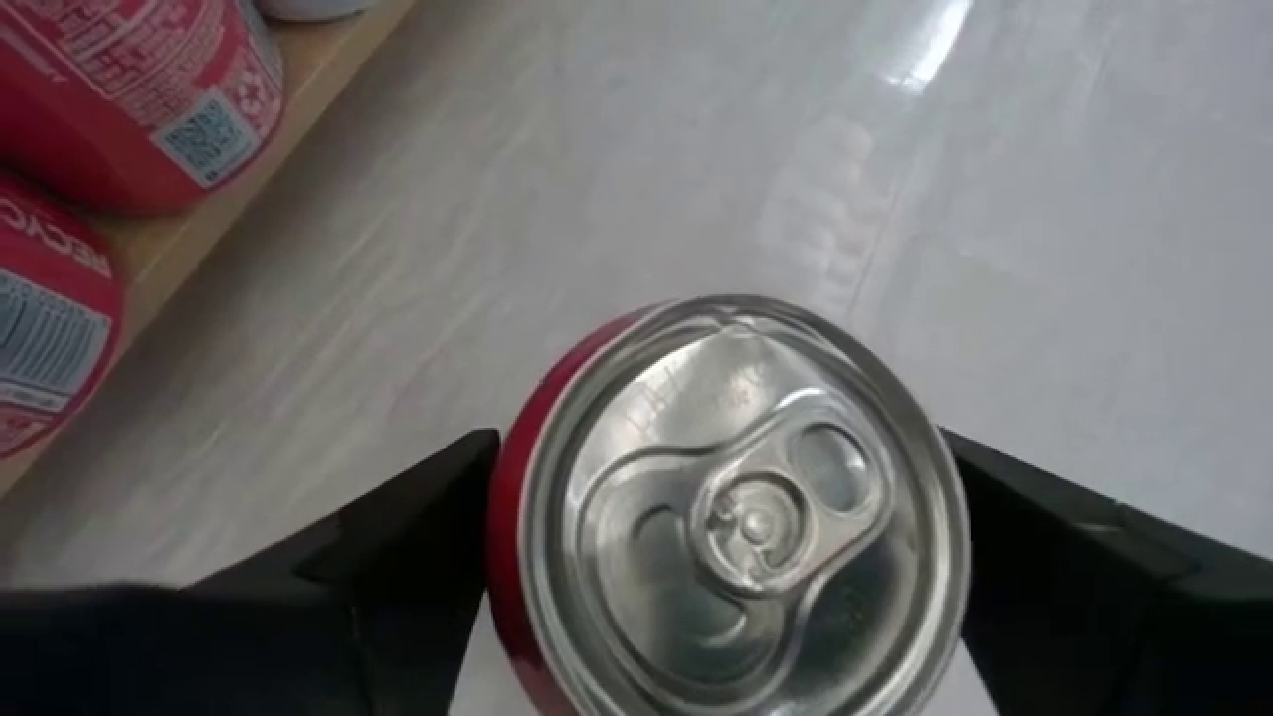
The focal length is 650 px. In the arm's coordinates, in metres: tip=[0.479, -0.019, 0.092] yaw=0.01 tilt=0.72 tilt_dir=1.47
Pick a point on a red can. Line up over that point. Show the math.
Red can: pixel (140, 78)
Where the gripper would land: (696, 469)
Offset right in the picture ≈ -0.103 m
Offset up in the picture ≈ 0.070 m
Picture right, in the arm's axes = (cos(yaw), sin(yaw)) = (cos(0.01), sin(0.01)) = (1.000, 0.010)
Picture up, in the arm's axes = (-sin(yaw), cos(yaw)) = (-0.010, 1.000)
Move = offset right * picture right + offset up * picture up = -0.103 * (1.000, 0.010) + 0.070 * (-0.010, 1.000) = (-0.104, 0.069) m
Goal = tip + move = (0.479, -0.019) + (-0.104, 0.069) = (0.375, 0.050) m
Length of the move = sqrt((-0.104)^2 + 0.069^2) = 0.125 m
Lined up to begin with (within 0.02 m)? 0.125 >= 0.02, so no
